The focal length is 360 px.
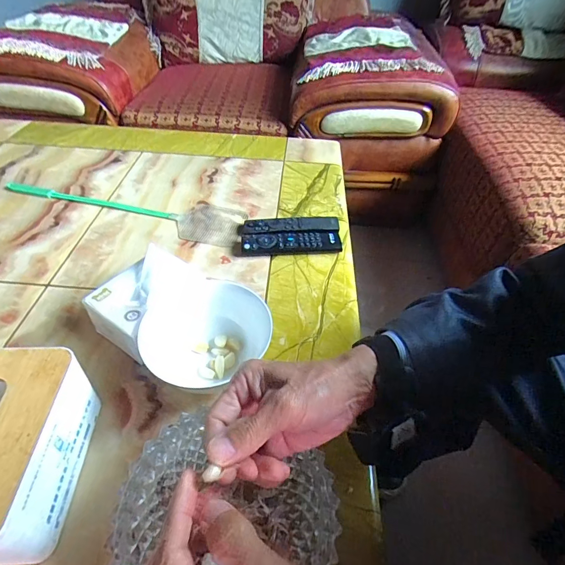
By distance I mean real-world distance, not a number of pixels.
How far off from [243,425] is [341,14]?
70.65 inches

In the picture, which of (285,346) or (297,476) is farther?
(285,346)

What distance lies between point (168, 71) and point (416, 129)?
0.94m

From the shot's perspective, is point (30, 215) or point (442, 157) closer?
point (30, 215)

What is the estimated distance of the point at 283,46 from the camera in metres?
1.44

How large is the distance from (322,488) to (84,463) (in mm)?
232

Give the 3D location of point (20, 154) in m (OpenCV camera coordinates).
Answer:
(-0.576, -0.282, 0.788)

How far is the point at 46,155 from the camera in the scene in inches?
30.81

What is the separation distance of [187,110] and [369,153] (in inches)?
24.52

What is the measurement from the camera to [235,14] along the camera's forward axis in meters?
1.38

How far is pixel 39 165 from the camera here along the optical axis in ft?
2.48

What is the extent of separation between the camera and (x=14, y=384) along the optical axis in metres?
0.31

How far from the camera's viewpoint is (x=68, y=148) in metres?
0.80

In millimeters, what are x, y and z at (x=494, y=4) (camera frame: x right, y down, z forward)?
(926, -1213, 1567)

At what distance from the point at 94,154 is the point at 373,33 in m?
1.13

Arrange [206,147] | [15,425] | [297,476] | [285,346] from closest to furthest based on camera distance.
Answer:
[15,425] → [297,476] → [285,346] → [206,147]

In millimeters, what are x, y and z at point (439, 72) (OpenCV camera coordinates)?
(500, -671, 1146)

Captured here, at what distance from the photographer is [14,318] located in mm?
475

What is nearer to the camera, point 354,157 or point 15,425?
point 15,425

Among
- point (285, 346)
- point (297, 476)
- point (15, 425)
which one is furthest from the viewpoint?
point (285, 346)

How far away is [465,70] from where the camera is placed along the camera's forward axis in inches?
58.48

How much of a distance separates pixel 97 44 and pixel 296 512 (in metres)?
1.53

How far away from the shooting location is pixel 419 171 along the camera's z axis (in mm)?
1261
